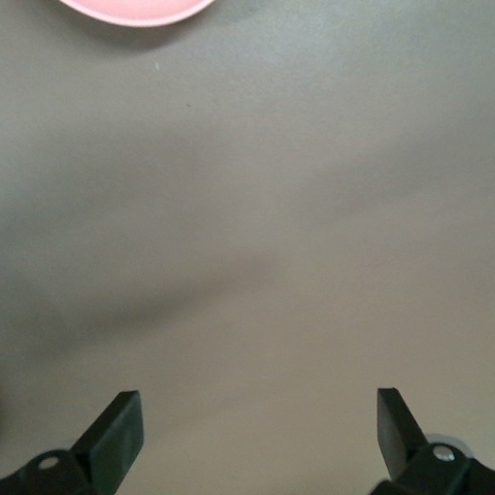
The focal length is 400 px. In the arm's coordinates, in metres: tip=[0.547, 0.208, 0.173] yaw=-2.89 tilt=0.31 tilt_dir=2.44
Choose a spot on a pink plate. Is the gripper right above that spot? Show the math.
Pink plate: at (149, 18)
Where the gripper would land: (232, 249)
Gap right in the image ≈ -0.041 m
Gap up in the image ≈ 0.158 m
Image right, in the arm's axes = (cos(yaw), sin(yaw)) = (cos(-2.89), sin(-2.89)) = (-0.969, -0.249)
Image up, in the arm's axes = (-sin(yaw), cos(yaw)) = (0.249, -0.969)
Move = gap right · image right + gap up · image up = -0.041 · (-0.969, -0.249) + 0.158 · (0.249, -0.969) = (0.079, -0.143) m
Goal = tip + move = (0.547, 0.208) + (0.079, -0.143) = (0.626, 0.065) m
Distance to move = √(0.079² + (-0.143)²) = 0.163 m
Lined up (within 0.02 m)? 0.163 ≥ 0.02, so no
